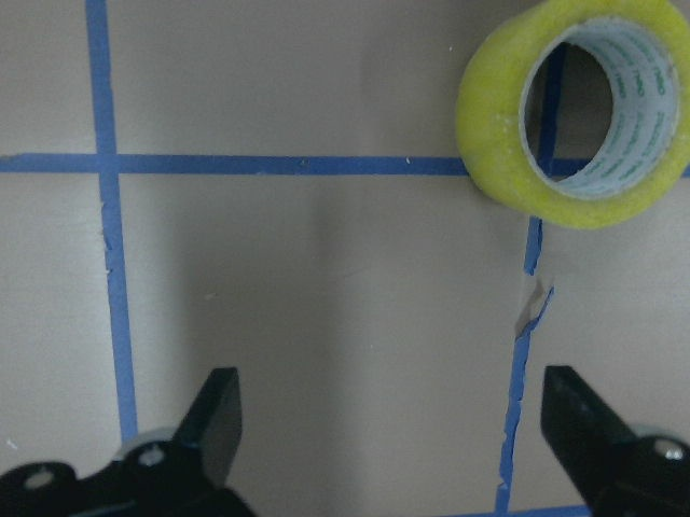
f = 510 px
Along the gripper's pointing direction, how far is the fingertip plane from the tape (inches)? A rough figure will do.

4

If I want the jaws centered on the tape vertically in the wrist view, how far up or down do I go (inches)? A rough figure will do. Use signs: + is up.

+5

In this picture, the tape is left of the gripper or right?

right

